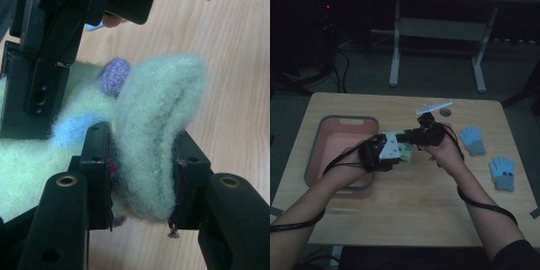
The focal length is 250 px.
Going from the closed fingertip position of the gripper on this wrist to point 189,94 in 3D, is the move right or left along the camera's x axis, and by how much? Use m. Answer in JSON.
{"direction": "right", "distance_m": 0.019}

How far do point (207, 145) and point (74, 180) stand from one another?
0.661ft

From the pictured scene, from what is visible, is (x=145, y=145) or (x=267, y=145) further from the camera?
(x=267, y=145)

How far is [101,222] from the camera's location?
0.249 ft

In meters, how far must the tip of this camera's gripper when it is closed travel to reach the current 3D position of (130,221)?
0.146

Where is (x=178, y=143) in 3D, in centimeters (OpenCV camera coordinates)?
(1.4, 0.3, 8.4)

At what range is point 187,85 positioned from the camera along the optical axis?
0.267ft

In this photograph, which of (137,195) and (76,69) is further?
(76,69)

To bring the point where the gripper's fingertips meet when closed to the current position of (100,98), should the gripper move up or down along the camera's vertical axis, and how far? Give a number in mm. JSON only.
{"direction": "up", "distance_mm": 23}

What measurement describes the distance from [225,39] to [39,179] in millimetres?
282

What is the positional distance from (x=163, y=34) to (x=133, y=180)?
0.963 feet

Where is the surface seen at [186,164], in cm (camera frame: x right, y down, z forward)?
(1.5, 0.9, 7.3)

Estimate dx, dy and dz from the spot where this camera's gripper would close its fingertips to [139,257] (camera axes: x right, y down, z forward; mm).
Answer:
(6, 104, 109)

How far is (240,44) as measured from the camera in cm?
28.8

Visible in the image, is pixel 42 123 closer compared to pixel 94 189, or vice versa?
pixel 94 189

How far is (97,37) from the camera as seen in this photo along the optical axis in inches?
14.59

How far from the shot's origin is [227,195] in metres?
0.066

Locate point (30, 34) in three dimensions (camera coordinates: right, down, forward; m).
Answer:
(-0.037, -0.036, 0.083)

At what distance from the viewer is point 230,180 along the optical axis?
74 millimetres

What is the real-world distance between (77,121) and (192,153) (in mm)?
48

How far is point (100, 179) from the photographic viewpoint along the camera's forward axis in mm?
72

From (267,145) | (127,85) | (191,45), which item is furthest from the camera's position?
(191,45)

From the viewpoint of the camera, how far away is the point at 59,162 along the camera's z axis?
9.1cm

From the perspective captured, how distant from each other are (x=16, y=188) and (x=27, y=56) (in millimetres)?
51

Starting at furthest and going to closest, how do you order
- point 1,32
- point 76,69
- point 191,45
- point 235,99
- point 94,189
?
point 1,32 → point 191,45 → point 235,99 → point 76,69 → point 94,189

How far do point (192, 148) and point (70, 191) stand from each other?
41 mm

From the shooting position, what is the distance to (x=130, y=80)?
95 millimetres
